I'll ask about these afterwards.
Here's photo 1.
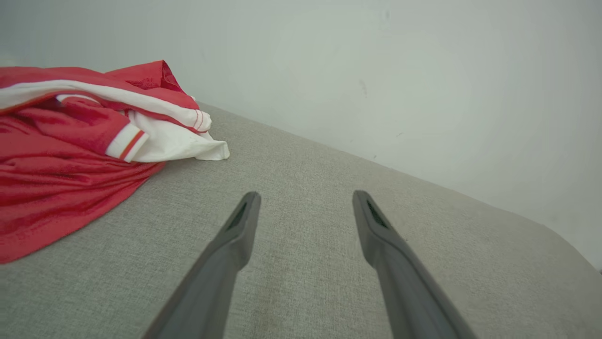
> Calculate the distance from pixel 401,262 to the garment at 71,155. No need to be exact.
23 centimetres
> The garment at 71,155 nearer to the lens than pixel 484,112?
yes
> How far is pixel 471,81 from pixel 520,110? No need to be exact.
18 centimetres
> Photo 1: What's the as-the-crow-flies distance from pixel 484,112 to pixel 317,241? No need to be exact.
66 centimetres
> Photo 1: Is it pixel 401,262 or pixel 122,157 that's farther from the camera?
pixel 122,157
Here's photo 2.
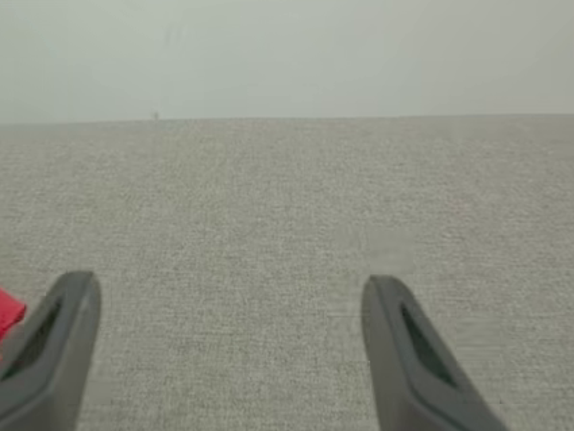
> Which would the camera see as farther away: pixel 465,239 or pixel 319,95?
pixel 319,95
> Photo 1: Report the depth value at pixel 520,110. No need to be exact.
60 centimetres
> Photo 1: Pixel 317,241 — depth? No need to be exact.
22 centimetres
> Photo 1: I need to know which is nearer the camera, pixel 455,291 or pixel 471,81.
pixel 455,291
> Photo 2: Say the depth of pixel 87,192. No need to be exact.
33 centimetres
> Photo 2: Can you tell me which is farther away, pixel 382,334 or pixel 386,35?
pixel 386,35
